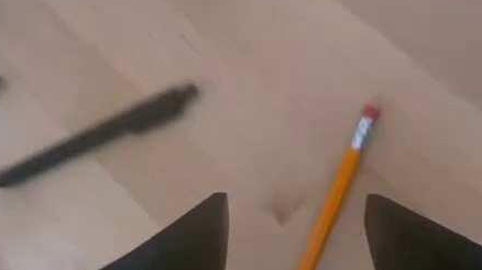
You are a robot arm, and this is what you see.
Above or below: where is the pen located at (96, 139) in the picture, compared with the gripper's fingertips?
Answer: above
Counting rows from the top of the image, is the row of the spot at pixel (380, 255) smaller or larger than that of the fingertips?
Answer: larger
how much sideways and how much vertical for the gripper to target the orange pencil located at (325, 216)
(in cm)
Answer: 1.3 cm right / 2.7 cm down
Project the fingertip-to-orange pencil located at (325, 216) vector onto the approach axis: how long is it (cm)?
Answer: 4.2 cm
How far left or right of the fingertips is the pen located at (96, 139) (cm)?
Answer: 10.1 cm left
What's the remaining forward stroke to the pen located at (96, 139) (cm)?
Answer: 7.9 cm
